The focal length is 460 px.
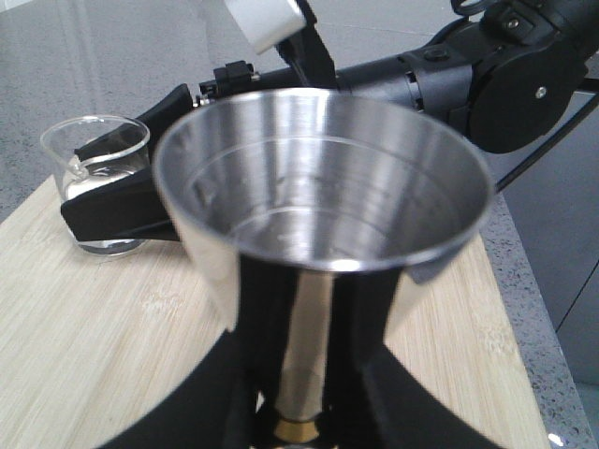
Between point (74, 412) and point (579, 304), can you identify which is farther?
point (579, 304)

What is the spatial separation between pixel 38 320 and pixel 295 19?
0.174 meters

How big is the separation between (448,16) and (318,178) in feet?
2.597

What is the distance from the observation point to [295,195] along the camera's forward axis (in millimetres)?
115

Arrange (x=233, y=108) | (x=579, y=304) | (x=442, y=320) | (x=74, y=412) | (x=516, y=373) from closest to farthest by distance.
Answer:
(x=233, y=108)
(x=74, y=412)
(x=516, y=373)
(x=442, y=320)
(x=579, y=304)

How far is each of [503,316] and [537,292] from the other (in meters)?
0.057

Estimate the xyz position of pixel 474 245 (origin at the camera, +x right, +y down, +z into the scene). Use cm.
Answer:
(10.5, 2.4, 27.8)

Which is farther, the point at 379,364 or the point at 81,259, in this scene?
the point at 81,259

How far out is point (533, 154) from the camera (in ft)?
0.952

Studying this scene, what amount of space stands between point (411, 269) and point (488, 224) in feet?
0.945

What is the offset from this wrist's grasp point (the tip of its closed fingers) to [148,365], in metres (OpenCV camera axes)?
(-0.064, 0.034, 0.080)

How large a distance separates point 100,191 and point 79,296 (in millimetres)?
52

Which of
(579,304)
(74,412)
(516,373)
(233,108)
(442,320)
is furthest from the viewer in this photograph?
(579,304)

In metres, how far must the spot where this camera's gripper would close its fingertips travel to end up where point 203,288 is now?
0.125

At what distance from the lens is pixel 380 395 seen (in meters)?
0.075

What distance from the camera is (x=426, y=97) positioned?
0.763ft

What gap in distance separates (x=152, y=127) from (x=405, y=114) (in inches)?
7.44

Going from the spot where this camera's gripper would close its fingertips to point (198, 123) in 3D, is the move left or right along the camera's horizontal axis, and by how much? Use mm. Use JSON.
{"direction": "left", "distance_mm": 21}

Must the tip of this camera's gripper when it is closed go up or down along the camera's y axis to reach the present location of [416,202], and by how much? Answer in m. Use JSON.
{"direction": "up", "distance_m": 0.034}

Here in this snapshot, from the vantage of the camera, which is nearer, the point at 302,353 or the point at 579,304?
the point at 302,353

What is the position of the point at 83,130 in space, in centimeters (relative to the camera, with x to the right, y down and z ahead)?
(-11.2, -3.9, 24.1)

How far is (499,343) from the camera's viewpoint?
21.9cm

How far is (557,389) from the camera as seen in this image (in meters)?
0.222

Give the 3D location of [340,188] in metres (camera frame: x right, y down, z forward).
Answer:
(0.010, -0.004, 0.113)

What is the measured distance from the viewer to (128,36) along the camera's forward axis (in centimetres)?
59.5

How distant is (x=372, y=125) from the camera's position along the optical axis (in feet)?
0.339

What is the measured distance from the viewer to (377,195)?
4.32 inches
